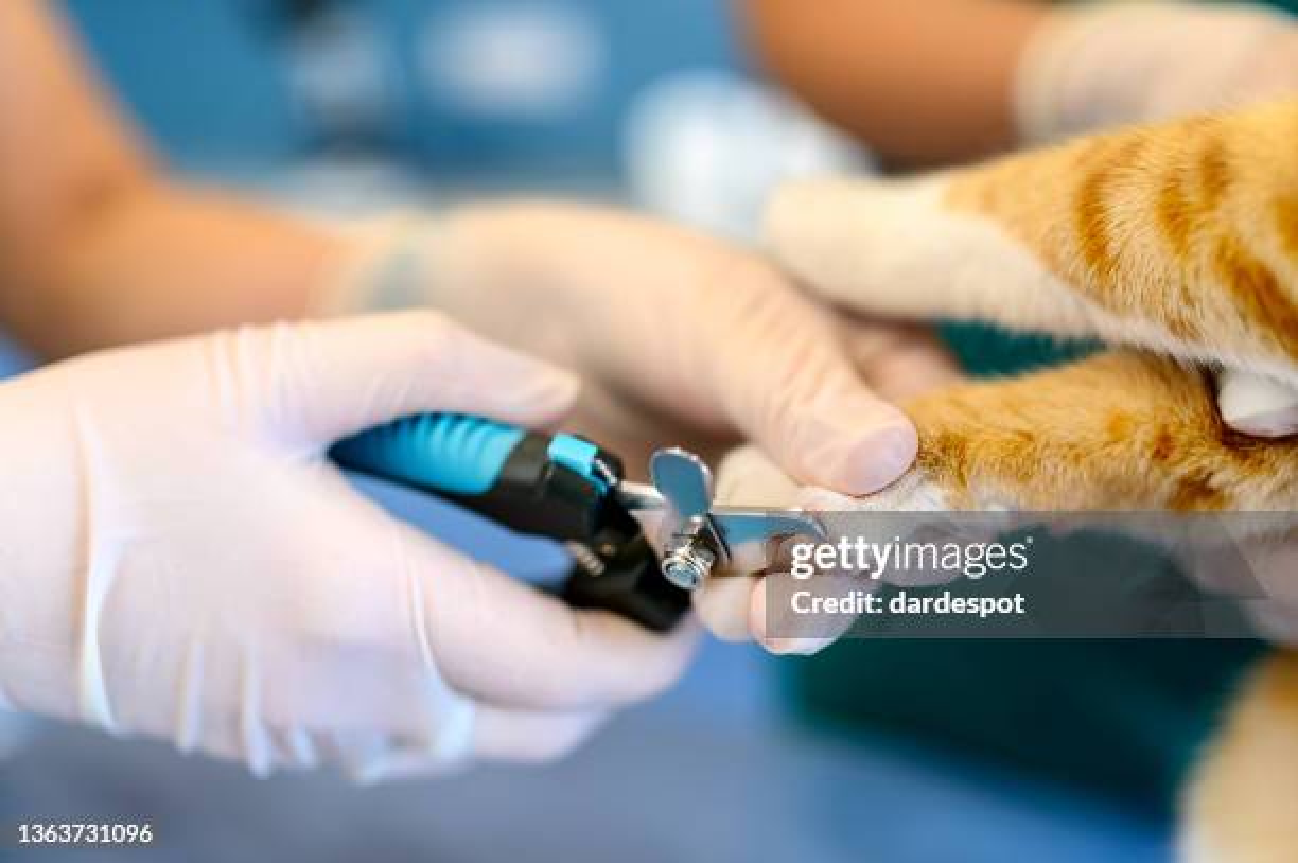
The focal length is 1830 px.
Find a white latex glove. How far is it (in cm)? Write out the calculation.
Location: (662, 340)
Edges: (374, 230), (913, 433)
Size in pixels = sqrt((913 - 374)**2 + (433 - 230)**2) = 576 px
Real size ~ 12.9 cm
Depth = focal length * real size / size in pixels = 1830 * 12.9 / 576 = 41.0 cm
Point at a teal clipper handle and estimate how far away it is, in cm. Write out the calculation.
Location: (529, 499)
Edges: (380, 427), (686, 592)
Size in pixels = sqrt((686 - 380)**2 + (592 - 427)**2) = 348 px
Real size ~ 6.6 cm
Depth = focal length * real size / size in pixels = 1830 * 6.6 / 348 = 34.7 cm
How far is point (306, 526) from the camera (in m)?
0.355
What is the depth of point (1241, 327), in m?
0.290
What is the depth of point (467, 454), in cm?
34.7
